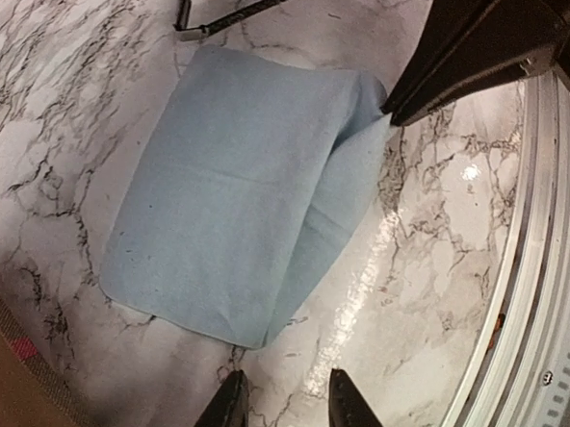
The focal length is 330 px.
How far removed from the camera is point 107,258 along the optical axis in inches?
4.95

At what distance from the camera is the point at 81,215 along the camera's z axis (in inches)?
5.01

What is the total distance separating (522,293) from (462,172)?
8.6 centimetres

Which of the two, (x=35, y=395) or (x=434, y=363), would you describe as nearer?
(x=35, y=395)

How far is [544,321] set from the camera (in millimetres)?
158

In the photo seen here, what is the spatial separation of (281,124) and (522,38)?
10.7cm

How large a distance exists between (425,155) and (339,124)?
52mm

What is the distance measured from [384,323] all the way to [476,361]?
2.58 inches

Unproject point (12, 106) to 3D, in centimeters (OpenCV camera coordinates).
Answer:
(-15.1, -6.0, 13.0)

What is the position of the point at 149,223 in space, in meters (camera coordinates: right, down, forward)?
(-0.058, 0.004, 0.132)

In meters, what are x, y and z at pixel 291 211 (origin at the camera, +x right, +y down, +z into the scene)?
(0.003, -0.001, 0.138)

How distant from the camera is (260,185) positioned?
14.0 centimetres

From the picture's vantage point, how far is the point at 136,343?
120mm

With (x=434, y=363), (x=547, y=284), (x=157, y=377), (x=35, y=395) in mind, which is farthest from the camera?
(x=547, y=284)

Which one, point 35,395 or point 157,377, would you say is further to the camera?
point 157,377

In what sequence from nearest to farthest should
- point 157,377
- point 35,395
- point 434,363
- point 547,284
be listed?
point 35,395 → point 157,377 → point 434,363 → point 547,284

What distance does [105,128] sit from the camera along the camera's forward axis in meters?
0.14

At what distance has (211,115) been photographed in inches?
5.72

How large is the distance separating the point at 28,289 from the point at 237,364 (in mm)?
103

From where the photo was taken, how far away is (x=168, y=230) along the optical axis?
0.433ft

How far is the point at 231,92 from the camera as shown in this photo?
149mm

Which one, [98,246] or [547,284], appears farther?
[547,284]

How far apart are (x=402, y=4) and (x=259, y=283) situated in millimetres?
208
